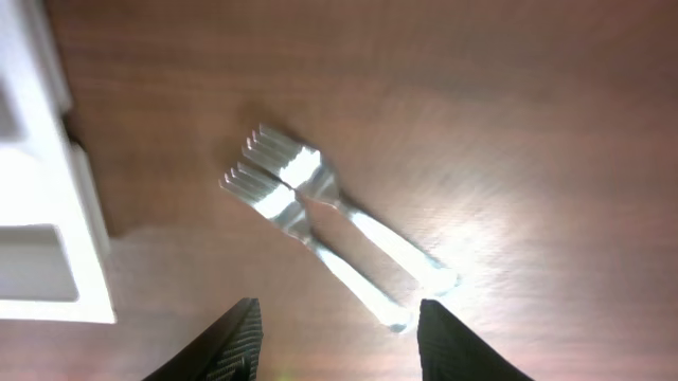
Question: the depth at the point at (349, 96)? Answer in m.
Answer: Along the camera's viewing axis, the point at (349, 96) is 0.21 m out.

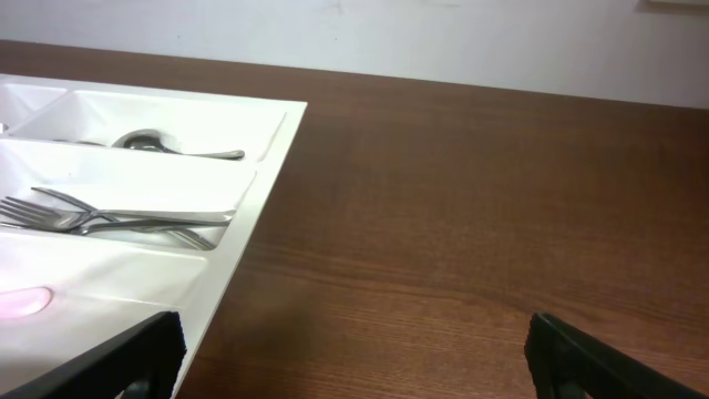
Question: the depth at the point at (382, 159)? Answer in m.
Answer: Along the camera's viewing axis, the point at (382, 159) is 0.41 m out.

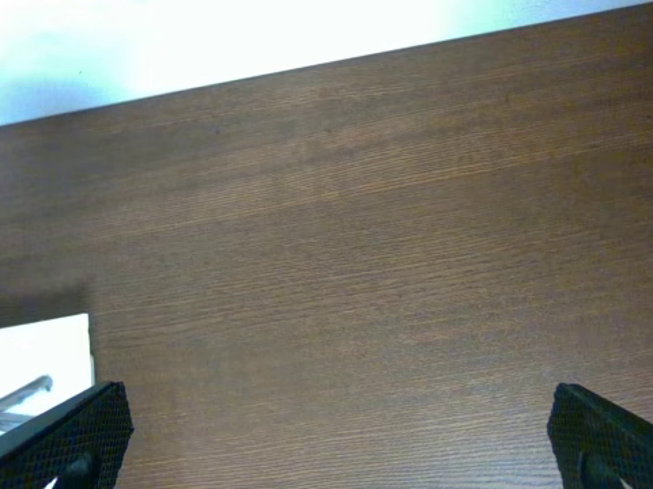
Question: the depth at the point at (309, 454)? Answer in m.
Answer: Along the camera's viewing axis, the point at (309, 454) is 0.36 m out.

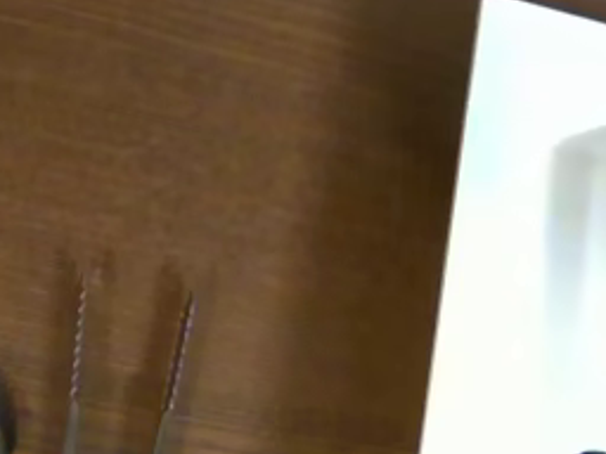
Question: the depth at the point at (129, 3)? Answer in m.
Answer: Along the camera's viewing axis, the point at (129, 3) is 0.31 m out.

